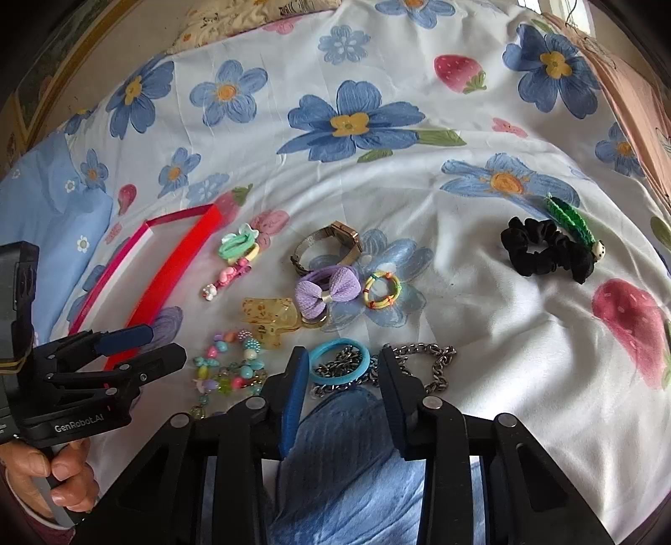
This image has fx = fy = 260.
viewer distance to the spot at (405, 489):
8.5 cm
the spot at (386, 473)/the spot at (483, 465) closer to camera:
The spot at (483, 465)
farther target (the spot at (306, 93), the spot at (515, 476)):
The spot at (306, 93)
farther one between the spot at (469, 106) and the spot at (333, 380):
The spot at (469, 106)
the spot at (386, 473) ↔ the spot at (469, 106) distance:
58.5 cm
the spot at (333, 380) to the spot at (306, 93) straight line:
54.6 cm
